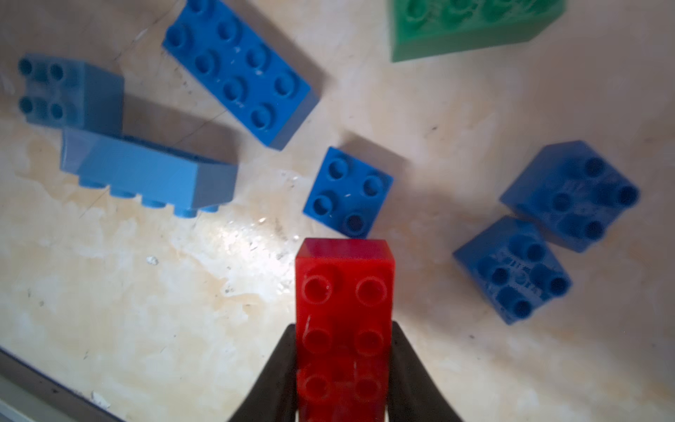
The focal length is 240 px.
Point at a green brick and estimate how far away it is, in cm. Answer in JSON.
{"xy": [434, 27], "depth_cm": 9.4}
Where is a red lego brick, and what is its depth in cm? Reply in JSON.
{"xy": [343, 268], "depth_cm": 7.5}
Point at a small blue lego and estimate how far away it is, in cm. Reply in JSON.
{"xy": [570, 194], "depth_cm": 9.3}
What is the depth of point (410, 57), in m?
0.112
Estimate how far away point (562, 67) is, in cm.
10.9
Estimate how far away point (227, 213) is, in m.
0.132
